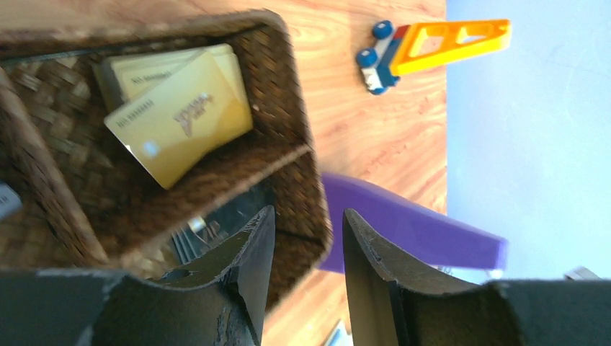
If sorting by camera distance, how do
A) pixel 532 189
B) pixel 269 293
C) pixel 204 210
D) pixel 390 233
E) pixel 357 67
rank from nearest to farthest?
pixel 204 210 → pixel 269 293 → pixel 390 233 → pixel 357 67 → pixel 532 189

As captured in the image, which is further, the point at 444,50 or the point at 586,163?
the point at 586,163

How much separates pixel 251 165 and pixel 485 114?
71.9 cm

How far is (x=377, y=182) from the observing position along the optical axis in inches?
19.73

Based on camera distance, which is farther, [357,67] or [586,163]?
[586,163]

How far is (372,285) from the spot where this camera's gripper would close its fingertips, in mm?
75

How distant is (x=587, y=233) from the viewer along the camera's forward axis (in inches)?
27.27

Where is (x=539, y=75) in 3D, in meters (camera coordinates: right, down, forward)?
(0.492, -0.217, 0.663)

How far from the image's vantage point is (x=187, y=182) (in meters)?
0.208

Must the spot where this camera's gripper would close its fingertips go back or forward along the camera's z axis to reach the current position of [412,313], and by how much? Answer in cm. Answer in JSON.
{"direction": "back", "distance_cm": 9.9}

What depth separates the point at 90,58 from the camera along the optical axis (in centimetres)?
18.4

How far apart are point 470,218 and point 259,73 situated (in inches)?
31.25

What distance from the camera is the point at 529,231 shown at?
76.4cm

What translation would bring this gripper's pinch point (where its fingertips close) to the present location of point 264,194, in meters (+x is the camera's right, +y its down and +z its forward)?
(-0.040, -0.001, 0.126)

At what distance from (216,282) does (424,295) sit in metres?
0.041

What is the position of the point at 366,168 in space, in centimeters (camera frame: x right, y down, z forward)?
(8.3, -1.2, 47.1)

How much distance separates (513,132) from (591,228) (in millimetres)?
270

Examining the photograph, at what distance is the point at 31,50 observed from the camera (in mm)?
137

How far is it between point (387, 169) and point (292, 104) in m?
0.332

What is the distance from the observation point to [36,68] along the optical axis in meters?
0.166

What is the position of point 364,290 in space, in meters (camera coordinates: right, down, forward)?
(0.015, 0.032, 0.088)

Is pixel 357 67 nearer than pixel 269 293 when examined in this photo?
No

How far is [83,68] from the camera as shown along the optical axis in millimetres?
183

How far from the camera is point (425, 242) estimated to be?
28.0cm

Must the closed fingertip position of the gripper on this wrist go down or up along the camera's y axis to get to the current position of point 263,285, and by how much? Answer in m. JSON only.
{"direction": "down", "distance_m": 0.021}

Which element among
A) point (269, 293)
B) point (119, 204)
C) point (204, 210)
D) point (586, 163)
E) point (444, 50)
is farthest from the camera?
point (586, 163)

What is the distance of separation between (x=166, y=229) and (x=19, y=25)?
13.3 centimetres
